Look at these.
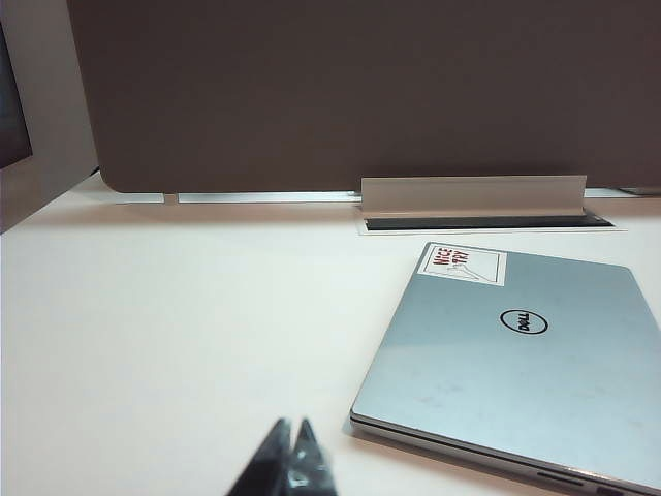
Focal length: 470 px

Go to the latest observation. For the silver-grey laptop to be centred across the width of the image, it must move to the left.
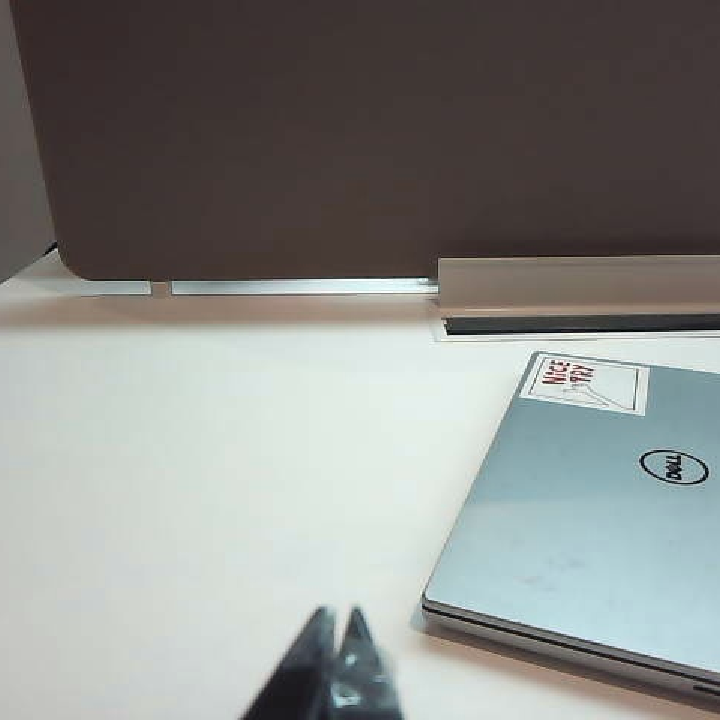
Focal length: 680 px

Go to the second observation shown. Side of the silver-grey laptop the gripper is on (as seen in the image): left
